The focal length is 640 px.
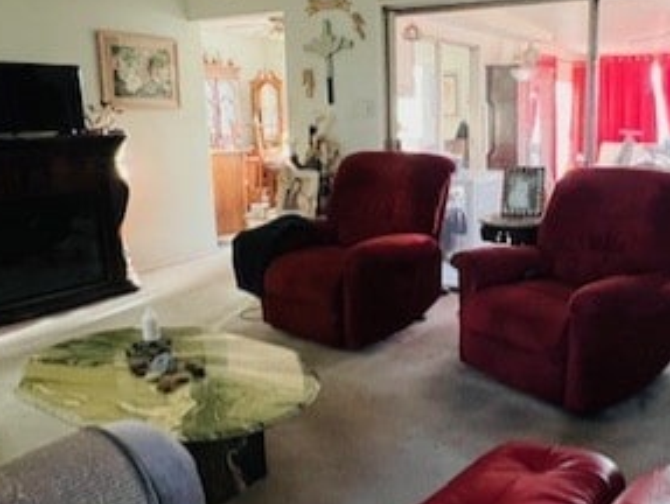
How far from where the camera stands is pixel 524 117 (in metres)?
4.56

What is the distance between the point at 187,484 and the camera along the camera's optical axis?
1.11 m

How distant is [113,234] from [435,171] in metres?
2.34

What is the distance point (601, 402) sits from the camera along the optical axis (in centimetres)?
249

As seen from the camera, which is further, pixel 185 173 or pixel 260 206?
pixel 260 206

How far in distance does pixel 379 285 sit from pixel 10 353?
1.98m

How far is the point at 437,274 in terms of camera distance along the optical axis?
3.72 meters

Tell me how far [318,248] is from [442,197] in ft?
2.59

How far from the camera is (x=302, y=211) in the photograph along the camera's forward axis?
489 cm

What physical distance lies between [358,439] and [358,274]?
976 millimetres

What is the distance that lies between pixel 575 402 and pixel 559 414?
0.12 m

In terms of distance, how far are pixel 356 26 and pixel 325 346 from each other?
2353 mm

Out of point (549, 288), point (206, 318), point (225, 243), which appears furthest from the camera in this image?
point (225, 243)

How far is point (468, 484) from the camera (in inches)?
63.9

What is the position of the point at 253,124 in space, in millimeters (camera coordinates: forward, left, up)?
(7789, 882, 1507)

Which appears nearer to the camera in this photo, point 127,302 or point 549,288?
point 549,288

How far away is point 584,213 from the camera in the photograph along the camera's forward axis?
9.63ft

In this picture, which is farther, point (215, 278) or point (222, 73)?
point (222, 73)

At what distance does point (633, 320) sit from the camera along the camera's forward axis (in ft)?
8.01

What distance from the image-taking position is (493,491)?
5.18 feet

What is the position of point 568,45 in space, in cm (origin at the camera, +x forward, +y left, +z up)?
(406, -158, 139)

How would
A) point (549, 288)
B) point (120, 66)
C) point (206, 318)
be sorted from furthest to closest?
1. point (120, 66)
2. point (206, 318)
3. point (549, 288)

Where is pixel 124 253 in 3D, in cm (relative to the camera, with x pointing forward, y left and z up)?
(487, 142, 0)
